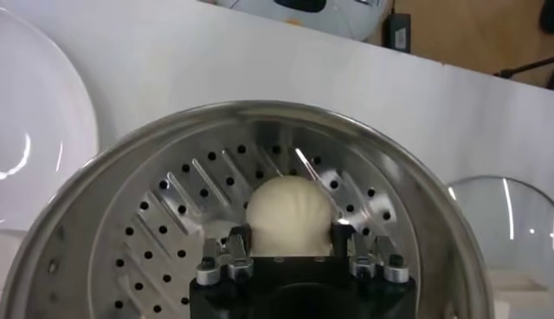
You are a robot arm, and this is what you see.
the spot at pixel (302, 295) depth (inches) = 5.2
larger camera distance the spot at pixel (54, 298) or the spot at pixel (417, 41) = spot at pixel (417, 41)
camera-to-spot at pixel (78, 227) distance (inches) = 7.8
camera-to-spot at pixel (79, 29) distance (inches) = 13.8
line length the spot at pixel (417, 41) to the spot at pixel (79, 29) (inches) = 46.0
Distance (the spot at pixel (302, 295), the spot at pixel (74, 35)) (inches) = 16.1
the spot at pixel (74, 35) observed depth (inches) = 13.8
